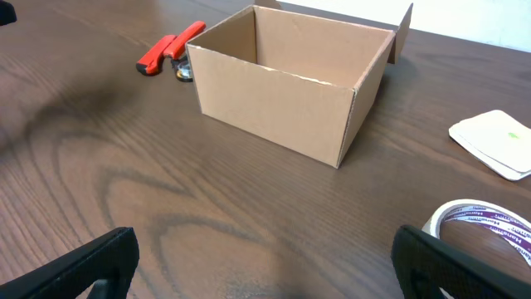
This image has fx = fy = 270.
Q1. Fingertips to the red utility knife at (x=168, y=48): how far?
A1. The Euclidean distance from the gripper fingertips to the red utility knife at (x=168, y=48) is 42.5 cm.

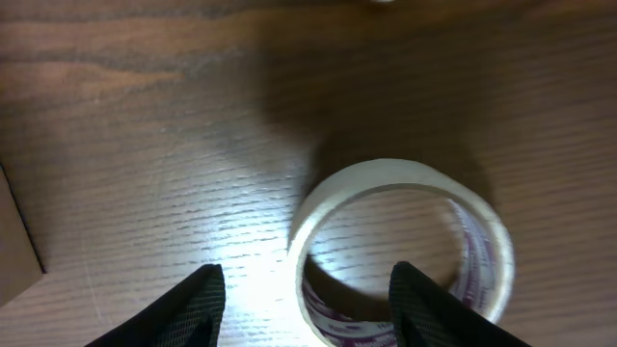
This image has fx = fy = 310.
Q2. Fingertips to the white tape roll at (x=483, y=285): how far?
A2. The Euclidean distance from the gripper fingertips to the white tape roll at (x=483, y=285) is 8.5 cm.

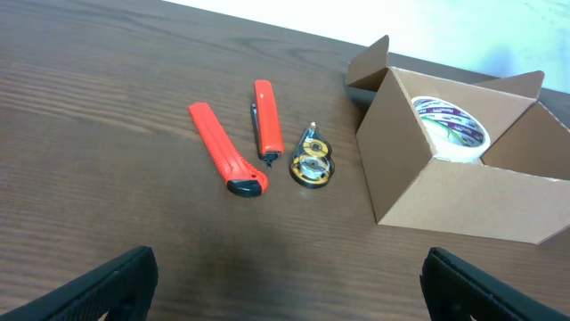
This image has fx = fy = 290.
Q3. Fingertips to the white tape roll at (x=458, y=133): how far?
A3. The Euclidean distance from the gripper fingertips to the white tape roll at (x=458, y=133) is 28.5 cm.

